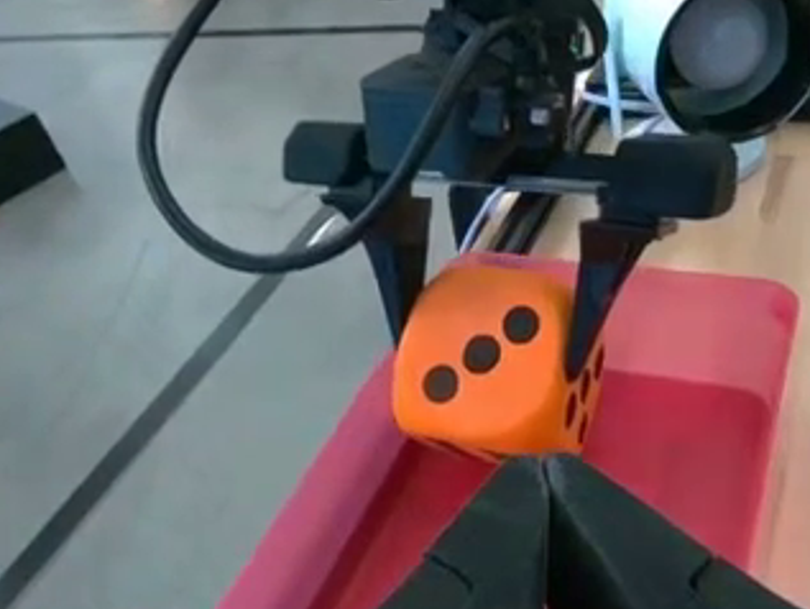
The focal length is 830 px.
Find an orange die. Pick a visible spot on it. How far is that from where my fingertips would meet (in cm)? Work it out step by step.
Where the fingertips would meet: pixel (544, 482), depth ~ 11.0 cm
Orange die: pixel (486, 395), depth ~ 35.1 cm
Forward = object depth - fingertip depth = 35.1 - 11.0 = 24.1 cm
Right of the fingertips ~ -0.2 cm
Down from the fingertips ~ 0.5 cm
Straight-line distance = sqrt(forward**2 + right**2 + down**2) = sqrt(24.1**2 + (-0.2)**2 + 0.5**2) = 24.1 cm
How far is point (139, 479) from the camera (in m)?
1.71
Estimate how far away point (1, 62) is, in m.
3.92
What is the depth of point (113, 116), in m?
3.18
